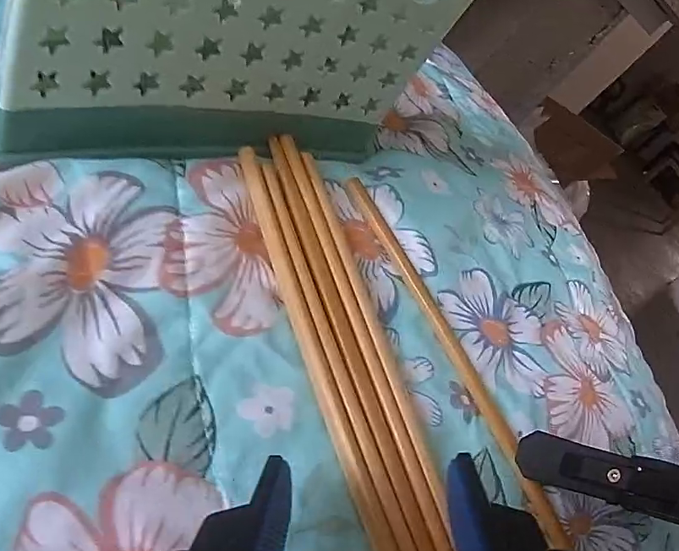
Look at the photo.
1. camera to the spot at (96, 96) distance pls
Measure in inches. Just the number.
6.3
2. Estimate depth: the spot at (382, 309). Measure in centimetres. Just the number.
20.2
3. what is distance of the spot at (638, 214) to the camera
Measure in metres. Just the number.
2.860
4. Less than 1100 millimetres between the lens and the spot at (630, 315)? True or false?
false
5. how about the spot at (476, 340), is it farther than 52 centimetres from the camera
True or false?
false
